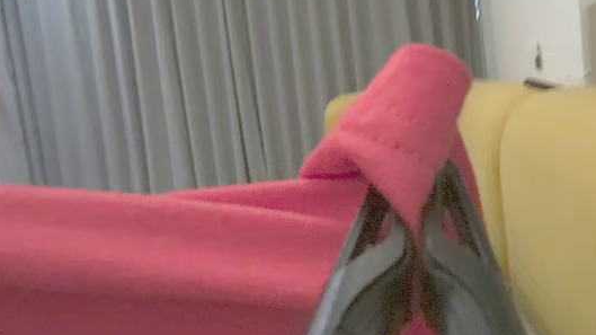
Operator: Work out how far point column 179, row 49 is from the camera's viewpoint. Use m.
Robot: 3.63 m
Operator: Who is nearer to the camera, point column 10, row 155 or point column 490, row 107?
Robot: point column 490, row 107
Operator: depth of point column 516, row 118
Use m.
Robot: 1.22 m
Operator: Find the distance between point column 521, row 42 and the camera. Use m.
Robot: 2.19 m
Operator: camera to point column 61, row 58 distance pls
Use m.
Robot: 3.76 m
